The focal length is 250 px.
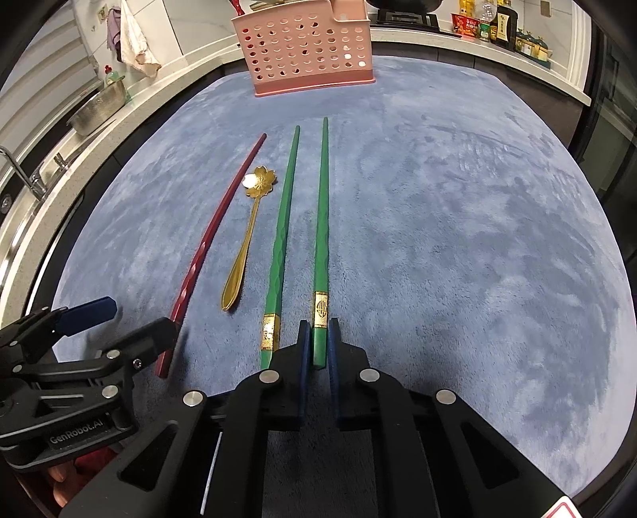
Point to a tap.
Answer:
(24, 175)

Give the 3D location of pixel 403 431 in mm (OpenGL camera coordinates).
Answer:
(22, -42, -51)

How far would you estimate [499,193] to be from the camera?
151 millimetres

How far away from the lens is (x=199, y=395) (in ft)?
0.207

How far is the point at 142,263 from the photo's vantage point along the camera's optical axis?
17.4 centimetres

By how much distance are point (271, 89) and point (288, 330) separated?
35.4cm

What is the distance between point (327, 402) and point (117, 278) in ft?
0.692

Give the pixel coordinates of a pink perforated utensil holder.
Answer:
[306,52]

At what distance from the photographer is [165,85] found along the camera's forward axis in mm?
388

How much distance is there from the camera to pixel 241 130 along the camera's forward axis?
0.252 m

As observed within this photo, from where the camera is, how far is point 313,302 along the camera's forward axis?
133 millimetres

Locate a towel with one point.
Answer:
[133,40]

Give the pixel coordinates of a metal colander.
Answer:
[97,109]

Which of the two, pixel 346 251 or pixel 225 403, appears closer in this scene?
pixel 225 403

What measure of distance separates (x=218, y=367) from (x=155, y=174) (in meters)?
0.265

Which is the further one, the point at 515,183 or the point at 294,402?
the point at 515,183

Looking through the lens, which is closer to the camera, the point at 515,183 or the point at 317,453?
the point at 317,453

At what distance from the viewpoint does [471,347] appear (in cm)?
10.6

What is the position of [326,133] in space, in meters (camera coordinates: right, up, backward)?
(0.006, 0.131, -0.216)

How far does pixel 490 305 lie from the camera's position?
4.49 inches

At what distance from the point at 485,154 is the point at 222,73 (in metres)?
0.836
